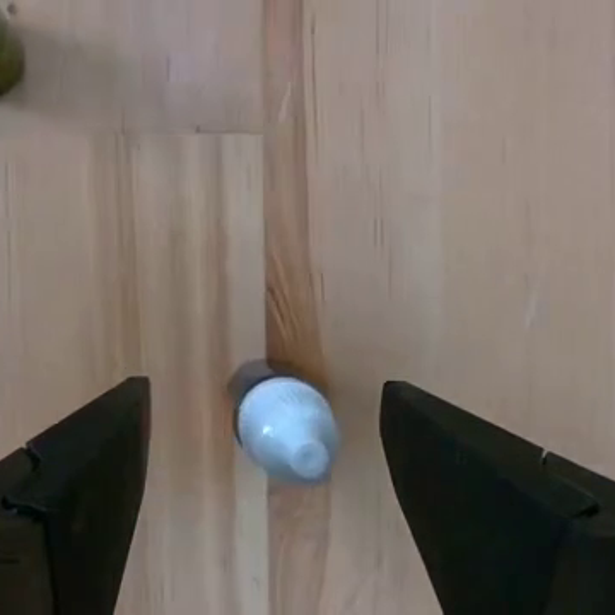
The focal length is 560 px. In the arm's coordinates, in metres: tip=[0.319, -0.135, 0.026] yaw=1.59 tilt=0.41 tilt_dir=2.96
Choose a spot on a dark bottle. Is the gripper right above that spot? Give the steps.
Dark bottle: pixel (286, 426)
Where the gripper would land: (277, 408)
Error right in the picture ~ -0.001 m
Error up in the picture ~ -0.001 m
Picture right, in the arm's axes = (cos(yaw), sin(yaw)) = (cos(1.59), sin(1.59)) = (-0.019, 1.000)
Picture up, in the arm's axes = (-sin(yaw), cos(yaw)) = (-1.000, -0.019)
Move = error right * picture right + error up * picture up = -0.001 * (-0.019, 1.000) + (-0.001) * (-1.000, -0.019) = (0.001, -0.001) m
Goal = tip + move = (0.319, -0.135) + (0.001, -0.001) = (0.320, -0.136) m
Length of the move = sqrt(0.001**2 + (-0.001)**2) = 0.001 m
Lined up (within 0.02 m)? 0.001 < 0.02, so yes
